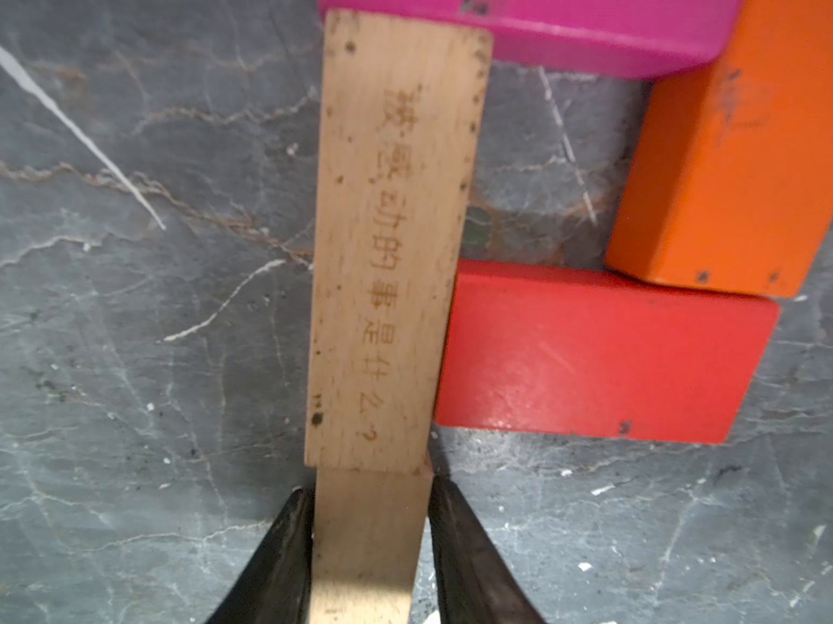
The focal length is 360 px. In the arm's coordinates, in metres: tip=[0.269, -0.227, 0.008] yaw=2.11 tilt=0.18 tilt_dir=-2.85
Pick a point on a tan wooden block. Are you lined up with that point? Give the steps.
Tan wooden block: at (370, 551)
Where the gripper would land: (373, 512)
Error right in the picture ≈ -0.001 m
Error up in the picture ≈ 0.003 m
Picture right, in the arm's axes = (cos(yaw), sin(yaw)) = (cos(2.11), sin(2.11)) = (-0.513, 0.858)
Picture up, in the arm's axes = (-sin(yaw), cos(yaw)) = (-0.858, -0.513)
Move = error right * picture right + error up * picture up = -0.001 * (-0.513, 0.858) + 0.003 * (-0.858, -0.513) = (-0.002, -0.002) m
Goal = tip + move = (0.269, -0.227) + (-0.002, -0.002) = (0.267, -0.229) m
Length of the move = sqrt((-0.002)^2 + (-0.002)^2) = 0.003 m
Lined up (within 0.02 m)? 0.003 < 0.02, so yes
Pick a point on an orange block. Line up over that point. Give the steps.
Orange block: at (751, 151)
Where the gripper would land: (373, 512)
Error right in the picture ≈ 0.059 m
Error up in the picture ≈ 0.081 m
Picture right, in the arm's axes = (cos(yaw), sin(yaw)) = (cos(2.11), sin(2.11)) = (-0.513, 0.858)
Picture up, in the arm's axes = (-sin(yaw), cos(yaw)) = (-0.858, -0.513)
Move = error right * picture right + error up * picture up = 0.059 * (-0.513, 0.858) + 0.081 * (-0.858, -0.513) = (-0.100, 0.009) m
Goal = tip + move = (0.269, -0.227) + (-0.100, 0.009) = (0.169, -0.218) m
Length of the move = sqrt((-0.100)^2 + 0.009^2) = 0.100 m
Lined up before the move (within 0.02 m)? 0.100 >= 0.02, so no
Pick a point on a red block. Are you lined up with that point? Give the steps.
Red block: at (595, 353)
Where the gripper would land: (373, 512)
Error right in the picture ≈ 0.041 m
Error up in the picture ≈ 0.049 m
Picture right, in the arm's axes = (cos(yaw), sin(yaw)) = (cos(2.11), sin(2.11)) = (-0.513, 0.858)
Picture up, in the arm's axes = (-sin(yaw), cos(yaw)) = (-0.858, -0.513)
Move = error right * picture right + error up * picture up = 0.041 * (-0.513, 0.858) + 0.049 * (-0.858, -0.513) = (-0.063, 0.010) m
Goal = tip + move = (0.269, -0.227) + (-0.063, 0.010) = (0.206, -0.217) m
Length of the move = sqrt((-0.063)^2 + 0.010^2) = 0.064 m
Lined up (within 0.02 m)? 0.064 >= 0.02, so no
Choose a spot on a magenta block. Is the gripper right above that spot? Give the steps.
Magenta block: at (555, 33)
Where the gripper would land: (373, 512)
Error right in the picture ≈ 0.026 m
Error up in the picture ≈ 0.096 m
Picture right, in the arm's axes = (cos(yaw), sin(yaw)) = (cos(2.11), sin(2.11)) = (-0.513, 0.858)
Picture up, in the arm's axes = (-sin(yaw), cos(yaw)) = (-0.858, -0.513)
Move = error right * picture right + error up * picture up = 0.026 * (-0.513, 0.858) + 0.096 * (-0.858, -0.513) = (-0.096, -0.027) m
Goal = tip + move = (0.269, -0.227) + (-0.096, -0.027) = (0.173, -0.254) m
Length of the move = sqrt((-0.096)^2 + (-0.027)^2) = 0.100 m
Lined up (within 0.02 m)? 0.100 >= 0.02, so no
